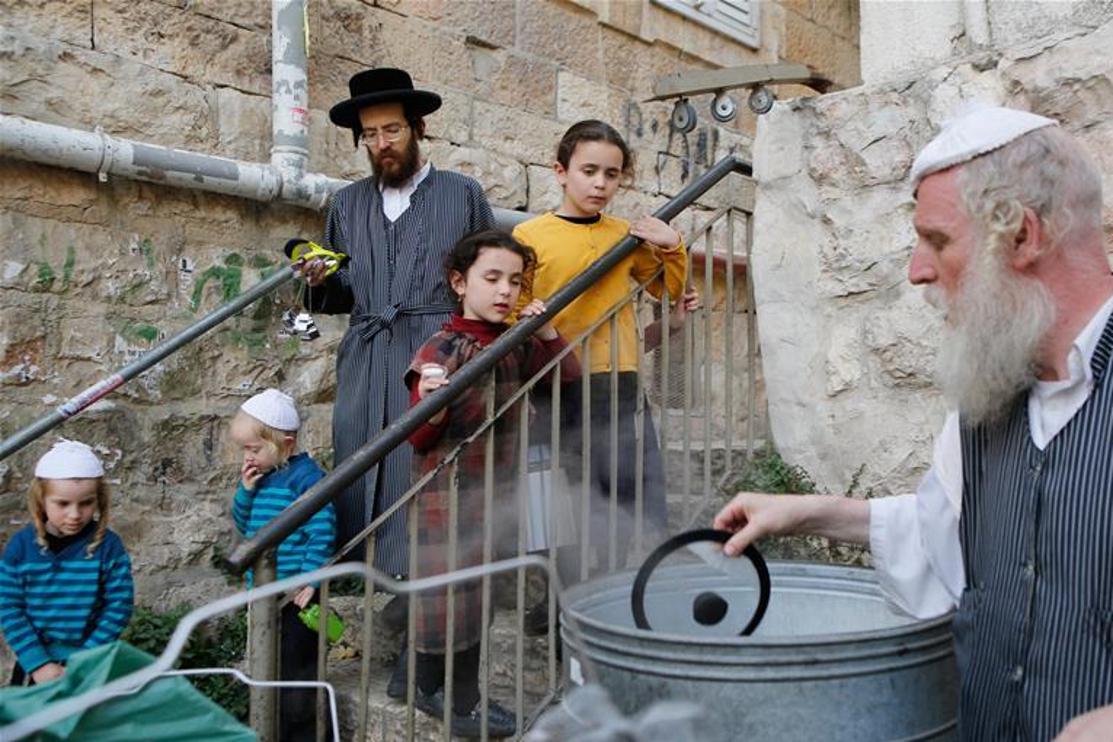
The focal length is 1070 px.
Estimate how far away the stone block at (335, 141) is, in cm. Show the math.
Opposite edges: (326, 110), (326, 175)
Actual size ≈ 30.6 cm
Size in pixels = 175 - 110 = 65 px
Depth = focal length · actual size / size in pixels = 1070 · 30.6 / 65 = 503.7 cm
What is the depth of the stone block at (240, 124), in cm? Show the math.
Opposite edges: (240, 91), (240, 159)
Actual size ≈ 30.1 cm
Size in pixels = 159 - 91 = 68 px
Depth = focal length · actual size / size in pixels = 1070 · 30.1 / 68 = 473.6 cm
